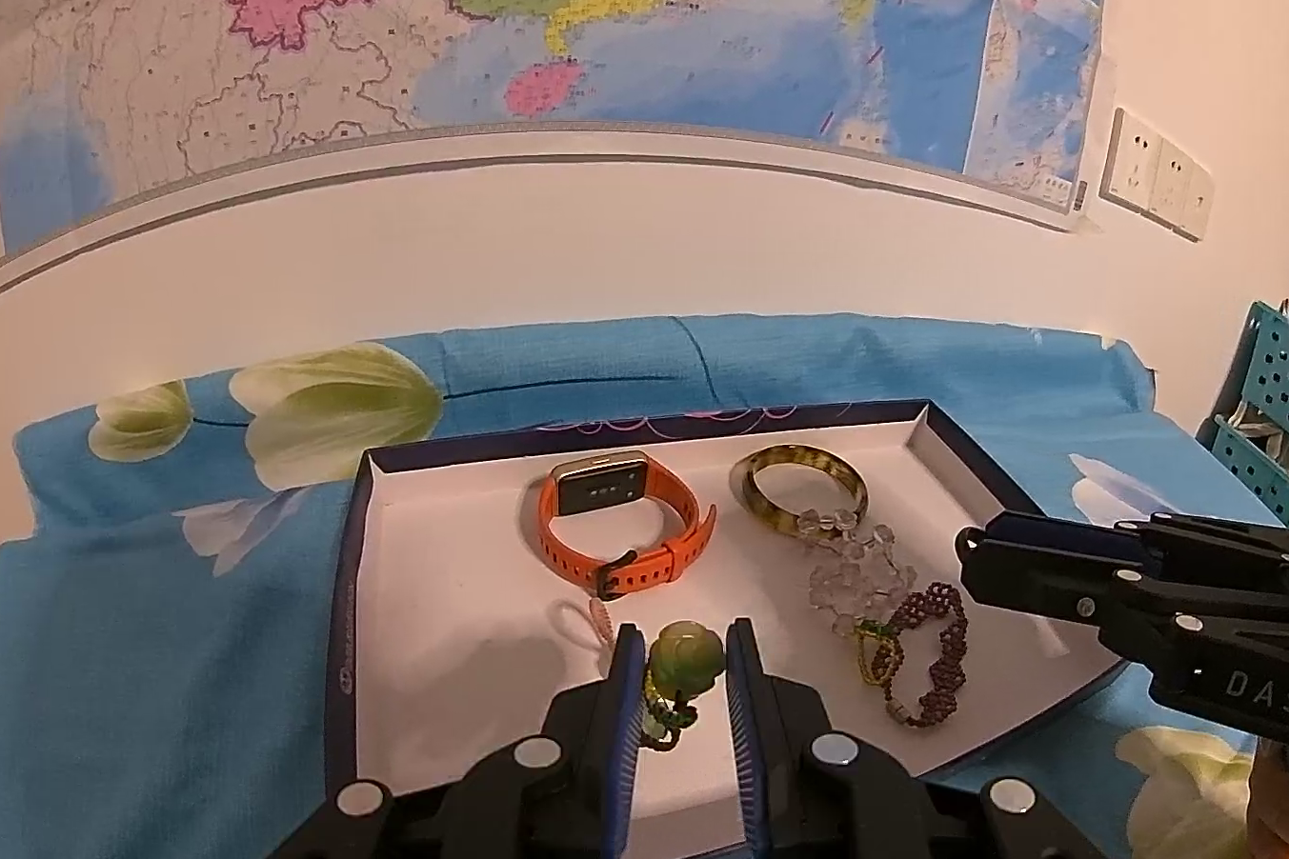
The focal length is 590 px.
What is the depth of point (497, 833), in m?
0.062
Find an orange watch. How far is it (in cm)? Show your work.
Pixel: (614, 480)
Opposite edges: (549, 478), (684, 570)
Size in the image = √((684 − 549)² + (570 − 478)²) = 163 px
Physical size ≈ 6.8 cm
Depth = focal length × physical size ÷ size in the image = 590 × 6.8 ÷ 163 = 24.6 cm
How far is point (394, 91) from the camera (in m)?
0.208
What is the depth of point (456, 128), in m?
0.232
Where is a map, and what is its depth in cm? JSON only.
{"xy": [773, 32], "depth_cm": 24.0}
